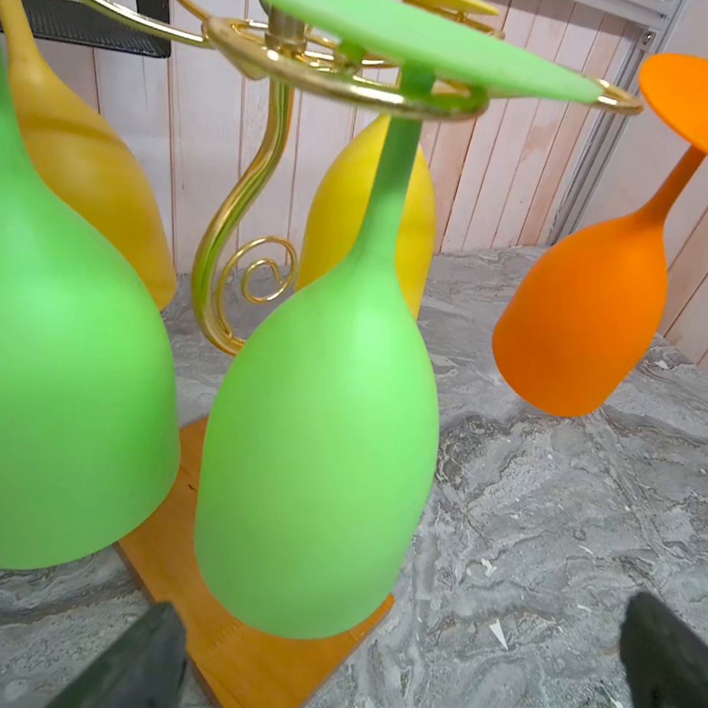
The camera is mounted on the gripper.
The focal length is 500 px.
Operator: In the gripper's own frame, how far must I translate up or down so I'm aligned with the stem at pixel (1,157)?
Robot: 0.070 meters up
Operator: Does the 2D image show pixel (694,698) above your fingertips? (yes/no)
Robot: no
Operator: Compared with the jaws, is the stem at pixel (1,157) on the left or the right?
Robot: left
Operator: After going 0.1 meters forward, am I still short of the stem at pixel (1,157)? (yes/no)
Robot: no
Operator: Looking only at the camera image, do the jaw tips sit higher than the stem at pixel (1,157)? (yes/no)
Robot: no
